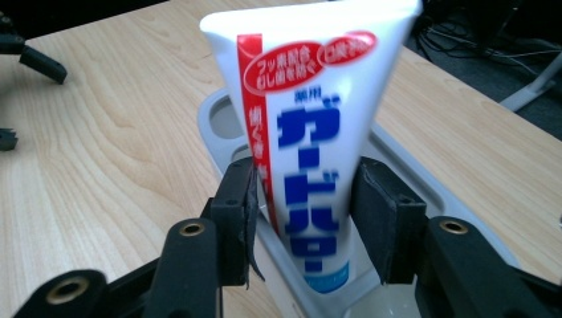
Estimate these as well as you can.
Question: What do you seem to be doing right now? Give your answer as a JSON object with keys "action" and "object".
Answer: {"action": "gripping", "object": "toothpaste tube"}

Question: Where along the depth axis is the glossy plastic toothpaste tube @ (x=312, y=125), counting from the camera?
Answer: 0.078 m

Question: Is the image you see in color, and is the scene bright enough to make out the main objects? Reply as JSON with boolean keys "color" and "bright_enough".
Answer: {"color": true, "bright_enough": true}

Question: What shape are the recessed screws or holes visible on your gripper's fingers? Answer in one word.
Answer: Round

